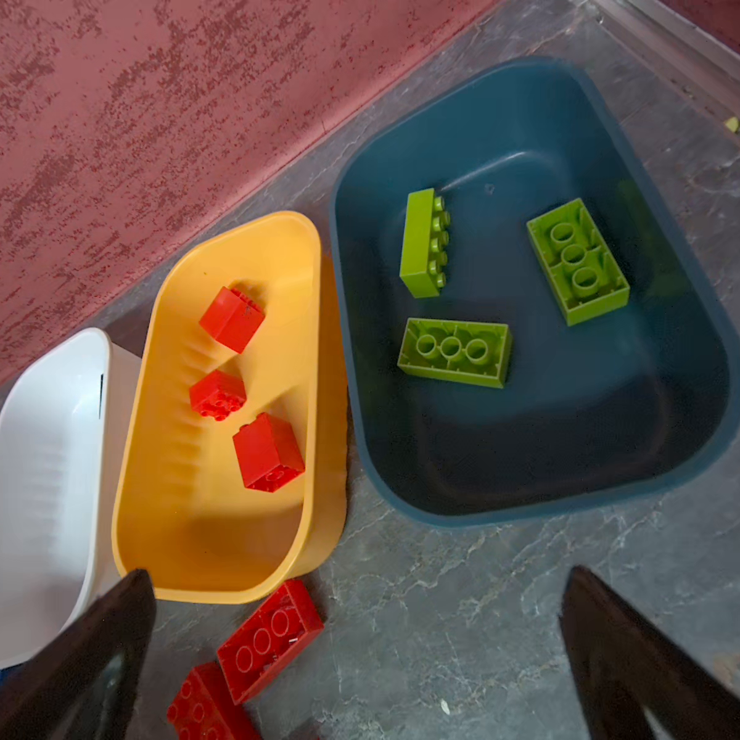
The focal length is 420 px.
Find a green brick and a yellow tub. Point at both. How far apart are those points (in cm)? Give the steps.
Green brick: at (582, 271), depth ≈ 23.3 cm
Yellow tub: at (220, 541), depth ≈ 31.4 cm
Difference across the image ≈ 28.7 cm
Depth difference = 31.4 - 23.3 = 8.1 cm
Total distance = √(difference across the image² + depth difference²) = √(28.7² + 8.1²) = 29.8 cm
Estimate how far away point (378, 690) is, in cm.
23.6
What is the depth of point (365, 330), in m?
0.263
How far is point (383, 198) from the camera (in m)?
0.317
